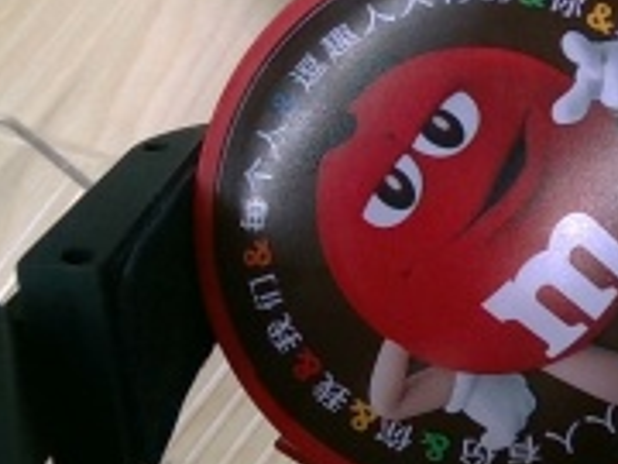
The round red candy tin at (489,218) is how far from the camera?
7.5 cm.
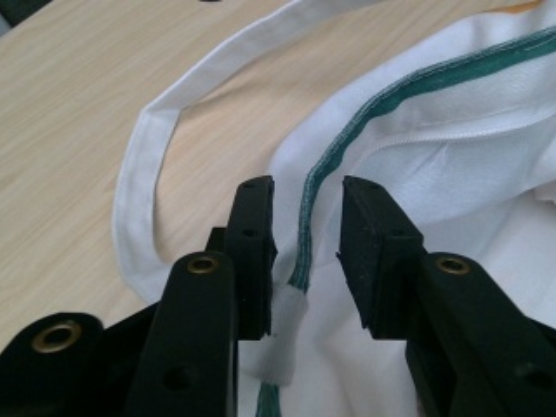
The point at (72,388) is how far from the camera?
5.1 cm.
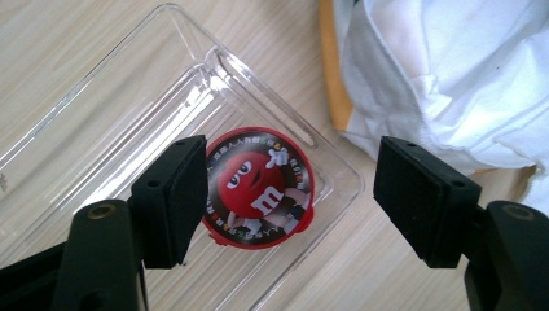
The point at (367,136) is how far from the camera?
18.1 cm.
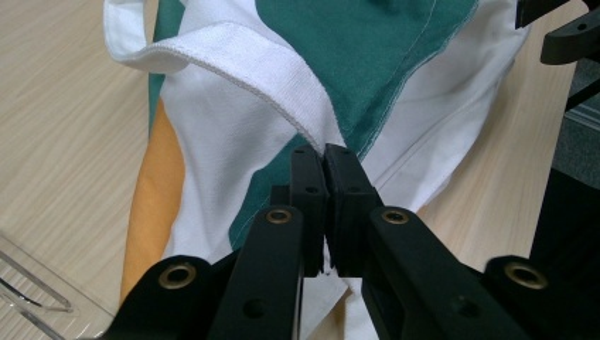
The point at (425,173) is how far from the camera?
21.7 cm.
